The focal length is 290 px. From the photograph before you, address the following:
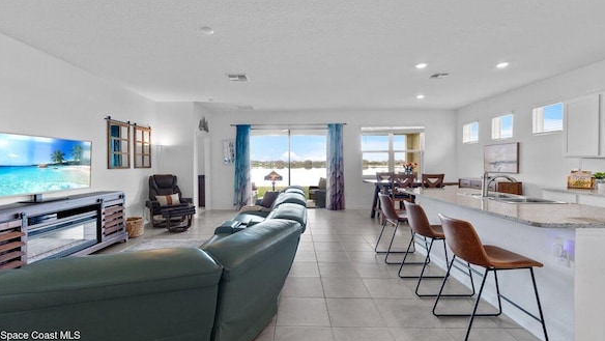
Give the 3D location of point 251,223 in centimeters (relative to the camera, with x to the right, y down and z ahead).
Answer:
(-59, 60, 326)

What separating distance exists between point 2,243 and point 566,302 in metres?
4.56

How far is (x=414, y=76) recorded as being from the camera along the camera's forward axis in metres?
4.57

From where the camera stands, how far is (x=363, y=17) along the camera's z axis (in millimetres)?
2641

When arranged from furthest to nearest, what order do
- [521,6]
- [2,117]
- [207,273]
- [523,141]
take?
[523,141] → [2,117] → [521,6] → [207,273]

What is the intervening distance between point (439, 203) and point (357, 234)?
5.76 ft

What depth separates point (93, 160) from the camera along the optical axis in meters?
4.35

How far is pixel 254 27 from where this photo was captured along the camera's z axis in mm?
2816

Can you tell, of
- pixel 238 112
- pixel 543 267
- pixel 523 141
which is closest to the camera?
pixel 543 267

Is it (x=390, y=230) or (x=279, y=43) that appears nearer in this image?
(x=279, y=43)

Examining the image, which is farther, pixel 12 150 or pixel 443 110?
pixel 443 110

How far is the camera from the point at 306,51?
3443 mm

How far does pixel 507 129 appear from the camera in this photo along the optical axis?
5.91 metres

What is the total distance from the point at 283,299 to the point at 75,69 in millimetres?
4207

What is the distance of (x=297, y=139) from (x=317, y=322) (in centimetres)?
589

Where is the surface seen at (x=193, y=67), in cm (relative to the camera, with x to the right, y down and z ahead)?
(-157, -147, 401)

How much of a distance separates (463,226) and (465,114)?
247 inches

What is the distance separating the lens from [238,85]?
4.97 meters

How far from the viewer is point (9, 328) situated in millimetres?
1020

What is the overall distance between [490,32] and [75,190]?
5508 mm

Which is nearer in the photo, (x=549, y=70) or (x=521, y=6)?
(x=521, y=6)

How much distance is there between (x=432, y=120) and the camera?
25.1 ft

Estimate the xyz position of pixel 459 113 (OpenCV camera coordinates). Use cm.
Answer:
(407, -149, 749)
